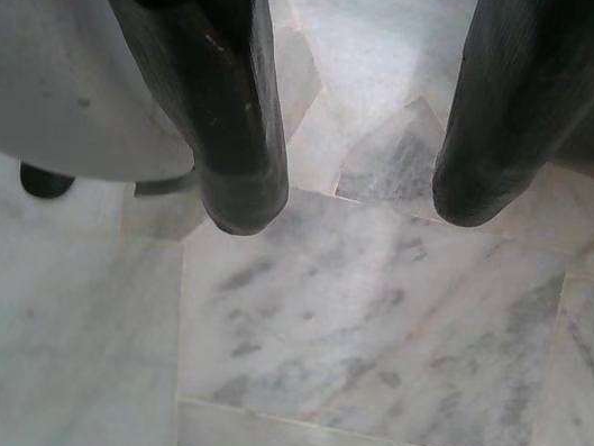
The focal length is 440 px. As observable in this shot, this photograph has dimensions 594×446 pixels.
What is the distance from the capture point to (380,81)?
2.015 ft

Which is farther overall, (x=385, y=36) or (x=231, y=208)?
(x=385, y=36)

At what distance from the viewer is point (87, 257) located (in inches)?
24.05

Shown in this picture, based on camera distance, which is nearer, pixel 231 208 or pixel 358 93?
pixel 231 208

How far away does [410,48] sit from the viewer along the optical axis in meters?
0.61

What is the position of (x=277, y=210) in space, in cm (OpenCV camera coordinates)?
(-0.4, -0.3, 9.5)

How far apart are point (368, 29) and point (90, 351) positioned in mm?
586

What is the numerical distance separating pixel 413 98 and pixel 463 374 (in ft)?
1.32

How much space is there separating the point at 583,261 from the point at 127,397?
2.222 ft

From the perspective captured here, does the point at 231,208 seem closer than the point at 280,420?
Yes

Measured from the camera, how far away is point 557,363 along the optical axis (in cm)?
62.6

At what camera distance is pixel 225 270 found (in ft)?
2.02

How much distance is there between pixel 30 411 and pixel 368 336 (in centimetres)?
46.6

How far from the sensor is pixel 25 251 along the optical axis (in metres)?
0.61

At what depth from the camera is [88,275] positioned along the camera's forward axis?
0.61 metres

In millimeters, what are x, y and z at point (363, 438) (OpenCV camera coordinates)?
(93, 302, 620)

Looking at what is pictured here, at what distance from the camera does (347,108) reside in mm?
614

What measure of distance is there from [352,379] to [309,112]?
377mm

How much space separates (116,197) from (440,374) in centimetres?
51.3

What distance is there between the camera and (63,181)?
600 mm

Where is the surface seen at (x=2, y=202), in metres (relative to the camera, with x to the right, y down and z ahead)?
(-0.390, -0.027, 0.606)
